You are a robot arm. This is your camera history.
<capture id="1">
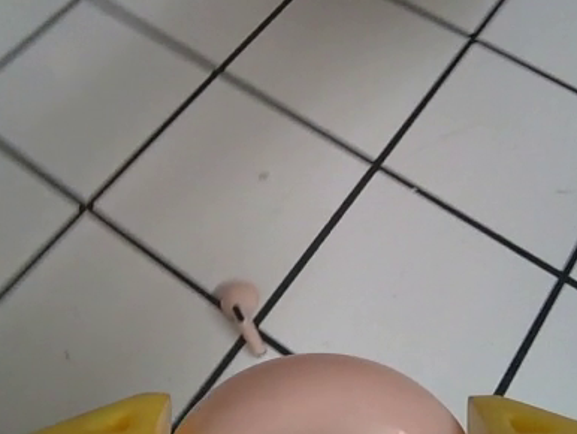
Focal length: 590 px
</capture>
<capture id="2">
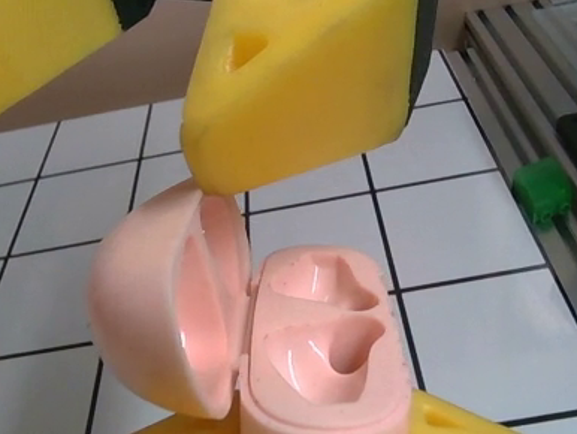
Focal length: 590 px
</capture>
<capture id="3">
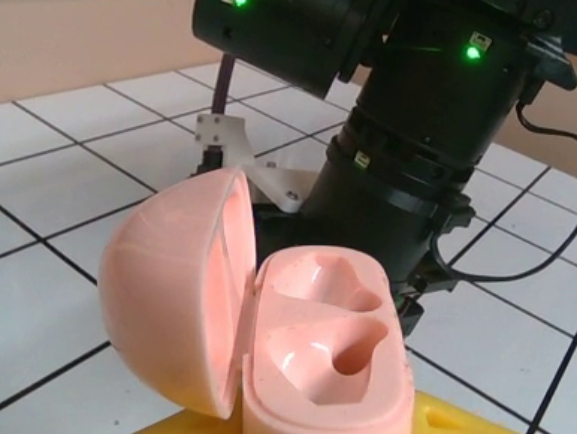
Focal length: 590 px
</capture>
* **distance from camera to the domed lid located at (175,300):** 6.1 cm.
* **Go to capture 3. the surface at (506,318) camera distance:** 40.1 cm.
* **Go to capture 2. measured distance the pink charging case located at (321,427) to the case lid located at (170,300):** 2.1 cm.
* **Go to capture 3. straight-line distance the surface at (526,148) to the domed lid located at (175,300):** 73.5 cm.
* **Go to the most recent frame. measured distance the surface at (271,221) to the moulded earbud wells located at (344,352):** 16.9 cm.
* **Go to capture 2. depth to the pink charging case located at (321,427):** 6.2 cm.
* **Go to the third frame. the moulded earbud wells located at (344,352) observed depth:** 7.9 cm.
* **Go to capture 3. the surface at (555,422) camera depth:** 32.7 cm.
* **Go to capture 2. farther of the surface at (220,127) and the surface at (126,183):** The surface at (126,183).
